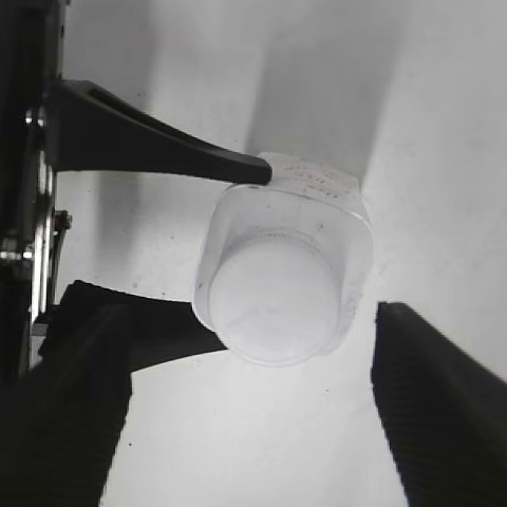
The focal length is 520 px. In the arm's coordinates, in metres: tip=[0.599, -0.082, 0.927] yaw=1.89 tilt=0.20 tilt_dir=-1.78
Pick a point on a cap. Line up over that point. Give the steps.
Cap: pixel (270, 299)
Spot straight below the gripper: (265, 302)
Gap right in the picture ≈ 0.002 m
Gap up in the picture ≈ 0.002 m
Picture right, in the arm's axes = (cos(yaw), sin(yaw)) = (cos(1.89), sin(1.89)) = (-0.314, 0.949)
Picture up, in the arm's axes = (-sin(yaw), cos(yaw)) = (-0.949, -0.314)
Move = gap right * picture right + gap up * picture up = 0.002 * (-0.314, 0.949) + 0.002 * (-0.949, -0.314) = (-0.003, 0.001) m
Target = tip + move = (0.599, -0.082) + (-0.003, 0.001) = (0.596, -0.081) m
Length of the move = sqrt((-0.003)^2 + 0.001^2) = 0.003 m
Lined up before the move (within 0.02 m)? 0.003 < 0.02, so yes
